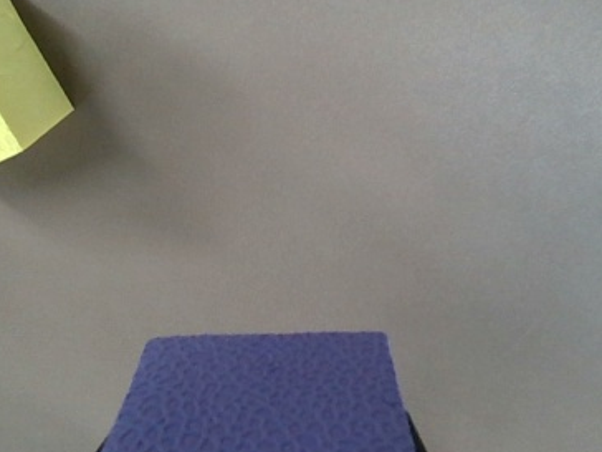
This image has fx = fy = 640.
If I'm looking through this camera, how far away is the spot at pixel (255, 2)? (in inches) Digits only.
10.1
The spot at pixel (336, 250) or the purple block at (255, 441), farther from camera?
spot at pixel (336, 250)
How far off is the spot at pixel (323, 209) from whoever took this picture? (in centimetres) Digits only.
29.2
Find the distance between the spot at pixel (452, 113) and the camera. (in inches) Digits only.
10.9
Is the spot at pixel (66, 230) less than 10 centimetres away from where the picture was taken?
No.
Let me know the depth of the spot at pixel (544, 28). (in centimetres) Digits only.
26.3
